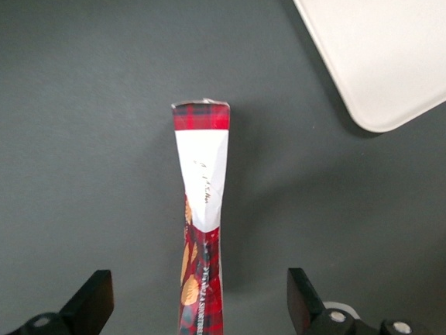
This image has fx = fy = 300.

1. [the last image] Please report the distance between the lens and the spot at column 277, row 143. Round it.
Approx. 32 cm.
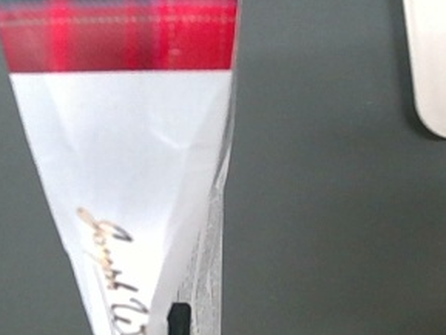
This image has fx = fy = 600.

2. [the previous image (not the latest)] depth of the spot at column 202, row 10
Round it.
Approx. 29 cm.
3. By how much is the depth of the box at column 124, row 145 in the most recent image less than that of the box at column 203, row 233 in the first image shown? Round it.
10 cm.
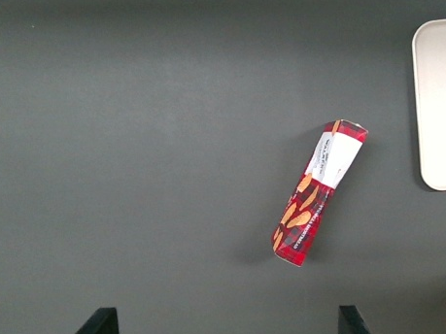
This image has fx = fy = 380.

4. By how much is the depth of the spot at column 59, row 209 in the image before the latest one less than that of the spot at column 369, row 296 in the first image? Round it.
23 cm.
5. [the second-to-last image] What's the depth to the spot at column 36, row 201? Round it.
Approx. 52 cm.
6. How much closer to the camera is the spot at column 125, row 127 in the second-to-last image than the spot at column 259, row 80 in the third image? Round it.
50 cm.
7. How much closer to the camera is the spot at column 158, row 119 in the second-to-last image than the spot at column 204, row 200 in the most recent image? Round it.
52 cm.
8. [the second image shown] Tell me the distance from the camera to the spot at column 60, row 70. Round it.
Approx. 11 cm.
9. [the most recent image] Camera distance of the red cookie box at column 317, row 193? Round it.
Approx. 52 cm.
